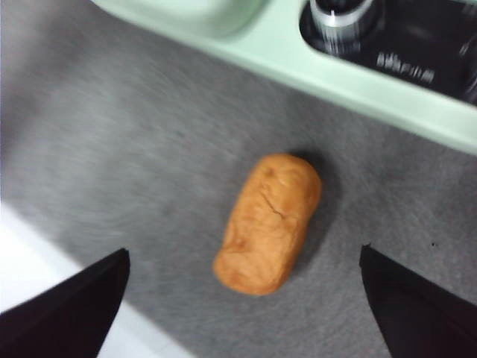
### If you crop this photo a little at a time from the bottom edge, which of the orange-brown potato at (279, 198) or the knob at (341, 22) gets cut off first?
the orange-brown potato

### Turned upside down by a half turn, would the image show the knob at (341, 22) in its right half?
no

